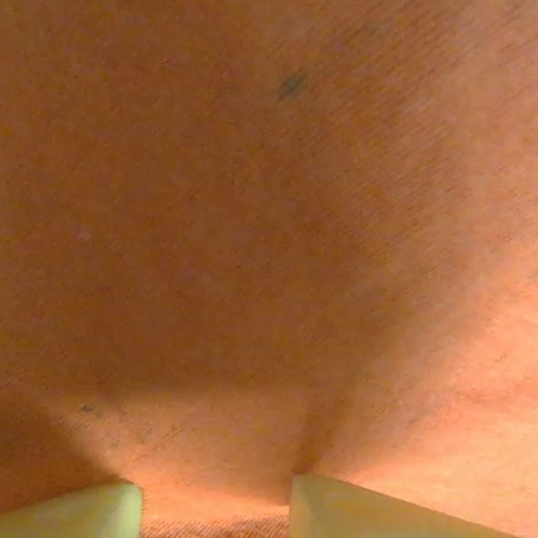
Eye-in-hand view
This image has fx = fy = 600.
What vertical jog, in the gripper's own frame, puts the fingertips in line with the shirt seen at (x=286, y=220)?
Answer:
4.8 centimetres up
